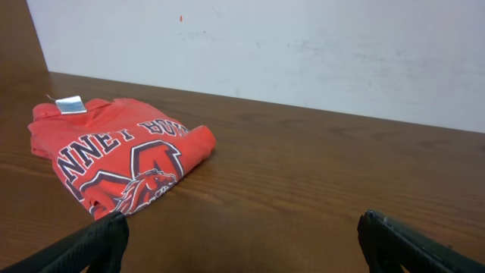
What about the fabric at [122, 150], within 20 inches of the jaw tips? Yep
In a straight line, how far is the white tag at [70, 105] from the fingertips? Give it in inches. 15.3 inches
